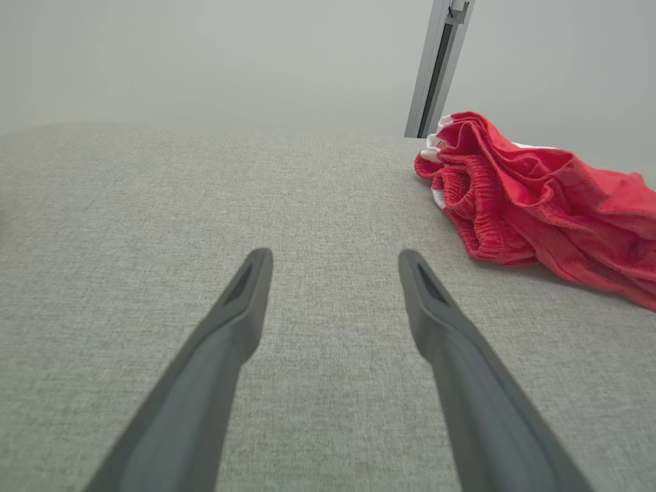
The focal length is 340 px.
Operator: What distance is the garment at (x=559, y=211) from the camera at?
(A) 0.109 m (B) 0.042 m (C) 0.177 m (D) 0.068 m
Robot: (C)
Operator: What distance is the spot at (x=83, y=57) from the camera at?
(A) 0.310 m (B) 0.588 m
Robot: (B)
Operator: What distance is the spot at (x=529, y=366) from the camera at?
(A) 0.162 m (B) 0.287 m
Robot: (A)
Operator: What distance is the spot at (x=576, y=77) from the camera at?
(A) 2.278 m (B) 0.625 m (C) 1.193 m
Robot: (B)
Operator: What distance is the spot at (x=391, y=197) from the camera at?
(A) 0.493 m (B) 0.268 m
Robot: (B)
